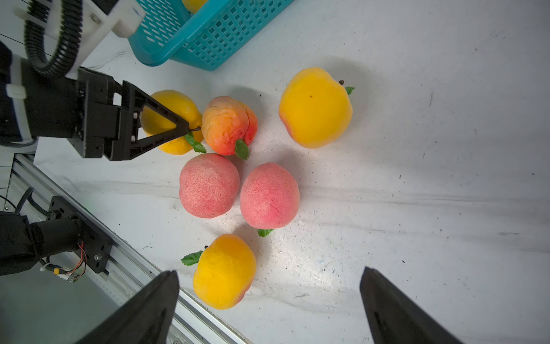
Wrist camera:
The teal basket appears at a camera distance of 0.19 meters.
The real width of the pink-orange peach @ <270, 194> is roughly 0.07 meters.
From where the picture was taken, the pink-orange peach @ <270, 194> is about 0.20 meters away.
